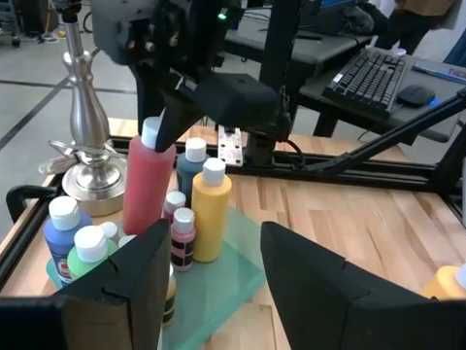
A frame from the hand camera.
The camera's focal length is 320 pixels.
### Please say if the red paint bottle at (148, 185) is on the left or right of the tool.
Left.

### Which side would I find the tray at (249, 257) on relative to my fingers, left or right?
Right.

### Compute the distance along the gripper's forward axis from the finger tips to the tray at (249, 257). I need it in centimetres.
Around 31.4 cm.

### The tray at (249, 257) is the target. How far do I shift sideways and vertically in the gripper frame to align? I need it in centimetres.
Right by 8.1 cm; down by 22.1 cm.

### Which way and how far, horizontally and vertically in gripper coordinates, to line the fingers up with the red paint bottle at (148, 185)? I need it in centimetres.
Left by 5.5 cm; down by 7.0 cm.

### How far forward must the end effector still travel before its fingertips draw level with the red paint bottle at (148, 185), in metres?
Around 0.226 m.

